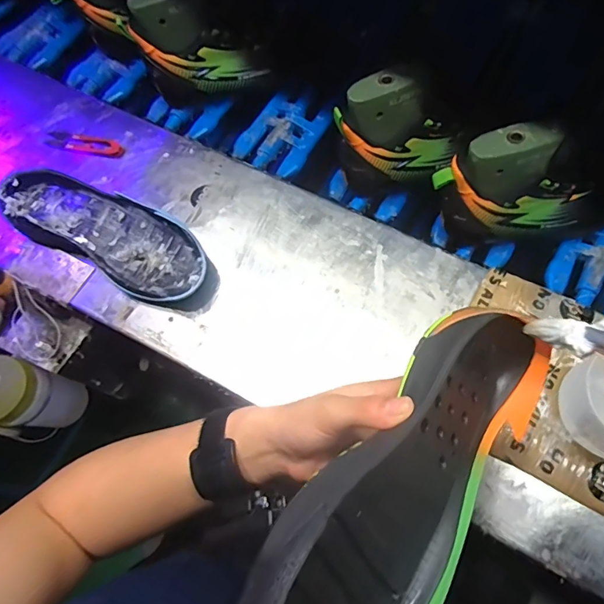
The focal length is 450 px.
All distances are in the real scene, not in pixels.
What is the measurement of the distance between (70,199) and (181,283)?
0.552 feet

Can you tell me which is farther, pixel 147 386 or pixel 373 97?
pixel 147 386

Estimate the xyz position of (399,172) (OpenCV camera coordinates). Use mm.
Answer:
(113, -148, 503)

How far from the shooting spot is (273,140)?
59.8 cm

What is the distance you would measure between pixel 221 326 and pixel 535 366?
310 millimetres

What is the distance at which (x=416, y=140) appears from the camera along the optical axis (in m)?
0.493

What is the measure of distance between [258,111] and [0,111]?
0.325 meters

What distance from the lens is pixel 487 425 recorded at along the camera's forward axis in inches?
11.38

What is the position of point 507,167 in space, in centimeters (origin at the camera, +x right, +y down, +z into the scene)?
(19.8, -12.9, 41.0)

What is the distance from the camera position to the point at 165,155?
22.40 inches

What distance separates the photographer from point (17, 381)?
529 millimetres

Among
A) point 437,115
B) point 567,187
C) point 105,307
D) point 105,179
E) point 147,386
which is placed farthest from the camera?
point 437,115

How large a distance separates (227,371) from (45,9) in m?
0.675

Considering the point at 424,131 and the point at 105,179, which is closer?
the point at 424,131

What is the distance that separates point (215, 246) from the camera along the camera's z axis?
515 mm

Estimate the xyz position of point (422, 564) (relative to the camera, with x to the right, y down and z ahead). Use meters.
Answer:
(0.065, 0.139, 0.234)

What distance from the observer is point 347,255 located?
48.9 centimetres

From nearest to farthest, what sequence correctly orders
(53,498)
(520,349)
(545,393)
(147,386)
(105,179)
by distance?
(520,349), (53,498), (545,393), (105,179), (147,386)

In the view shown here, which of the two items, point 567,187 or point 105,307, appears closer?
point 567,187

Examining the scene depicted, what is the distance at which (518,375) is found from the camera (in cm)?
29.5

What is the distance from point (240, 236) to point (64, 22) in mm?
503

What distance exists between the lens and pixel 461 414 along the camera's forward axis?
0.899 feet

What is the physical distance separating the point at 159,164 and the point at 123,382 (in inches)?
11.83
